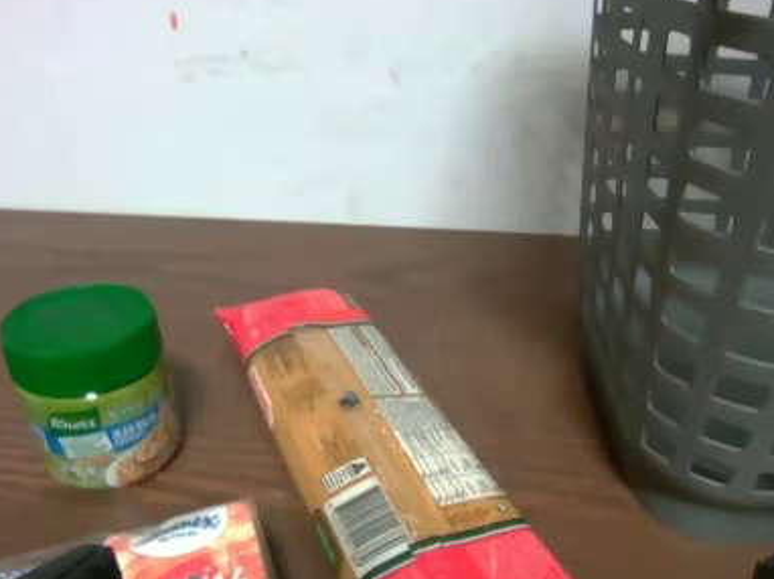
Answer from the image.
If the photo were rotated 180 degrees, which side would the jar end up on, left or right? right
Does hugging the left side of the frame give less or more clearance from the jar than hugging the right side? less
